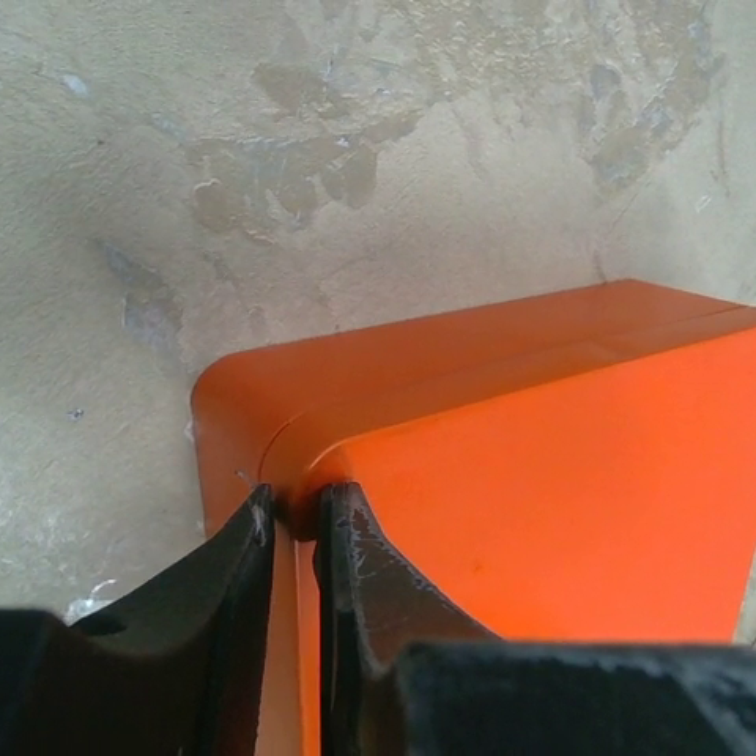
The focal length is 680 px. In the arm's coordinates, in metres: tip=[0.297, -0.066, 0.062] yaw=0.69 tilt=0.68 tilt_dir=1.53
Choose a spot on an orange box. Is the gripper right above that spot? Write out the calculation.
Orange box: at (552, 426)
Where the gripper would land: (311, 498)
Error right in the picture ≈ 0.064 m
Error up in the picture ≈ 0.007 m
Picture right, in the arm's axes = (cos(yaw), sin(yaw)) = (cos(0.69), sin(0.69)) = (0.771, 0.637)
Picture up, in the arm's axes = (-sin(yaw), cos(yaw)) = (-0.637, 0.771)
Move = error right × picture right + error up × picture up = 0.064 × (0.771, 0.637) + 0.007 × (-0.637, 0.771) = (0.045, 0.046) m
Goal = tip + move = (0.297, -0.066) + (0.045, 0.046) = (0.342, -0.020) m
Distance to move = √(0.045² + 0.046²) = 0.064 m
Lined up (within 0.02 m)? 0.064 ≥ 0.02, so no
